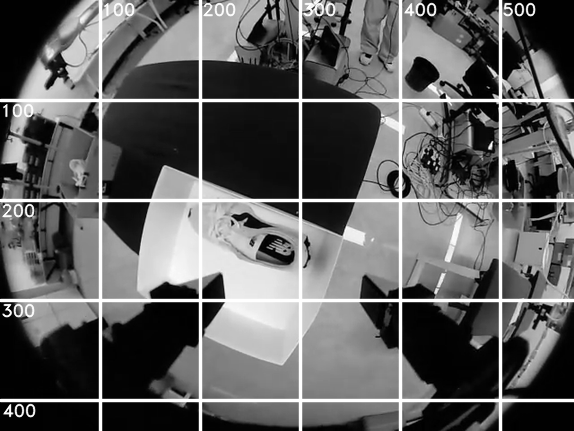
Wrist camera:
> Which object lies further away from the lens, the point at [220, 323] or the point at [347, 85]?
the point at [347, 85]
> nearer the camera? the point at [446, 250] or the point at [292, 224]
the point at [292, 224]
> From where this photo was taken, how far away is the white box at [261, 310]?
17.4 in
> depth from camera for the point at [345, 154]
17.5 in
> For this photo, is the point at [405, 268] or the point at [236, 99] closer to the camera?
the point at [236, 99]
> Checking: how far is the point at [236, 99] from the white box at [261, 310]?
23.1 in
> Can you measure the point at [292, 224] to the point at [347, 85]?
54.0 in
